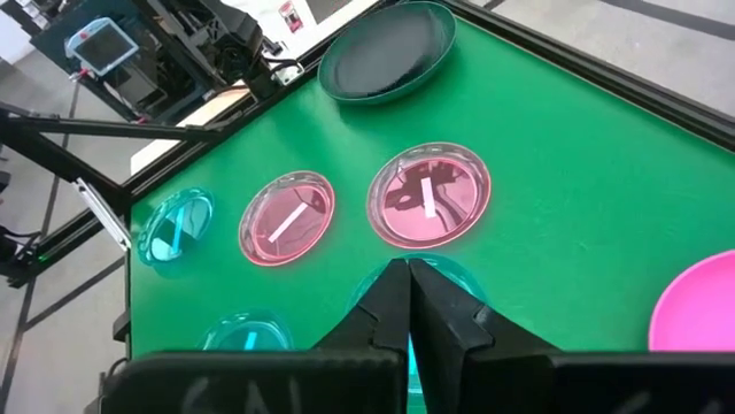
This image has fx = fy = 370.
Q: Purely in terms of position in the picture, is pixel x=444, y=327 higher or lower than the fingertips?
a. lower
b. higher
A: a. lower
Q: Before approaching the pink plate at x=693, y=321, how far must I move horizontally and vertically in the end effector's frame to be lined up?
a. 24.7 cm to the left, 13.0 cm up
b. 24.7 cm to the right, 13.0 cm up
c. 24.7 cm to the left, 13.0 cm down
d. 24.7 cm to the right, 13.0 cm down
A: d. 24.7 cm to the right, 13.0 cm down
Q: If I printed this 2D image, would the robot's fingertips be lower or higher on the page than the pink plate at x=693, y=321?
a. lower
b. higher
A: b. higher
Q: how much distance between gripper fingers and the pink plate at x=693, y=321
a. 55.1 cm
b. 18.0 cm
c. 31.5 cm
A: c. 31.5 cm
